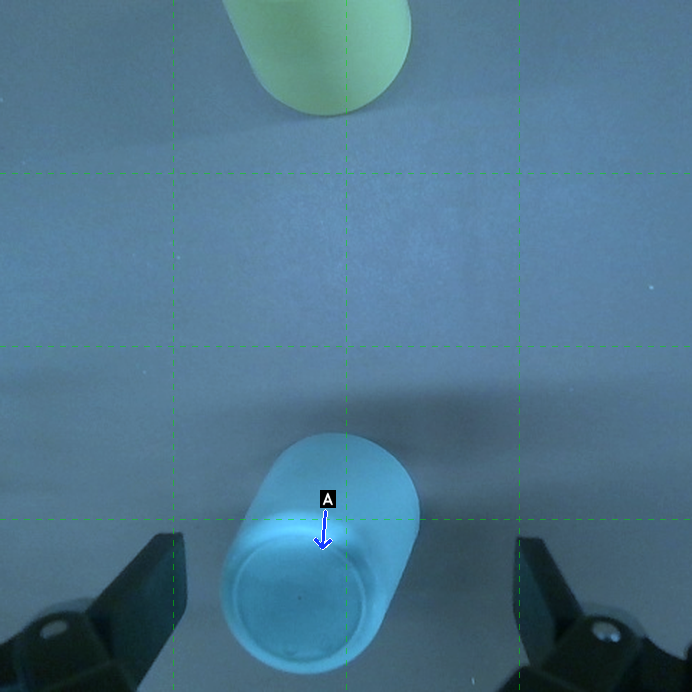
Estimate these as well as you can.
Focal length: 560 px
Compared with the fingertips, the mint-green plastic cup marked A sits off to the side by 1.1 centimeters left.
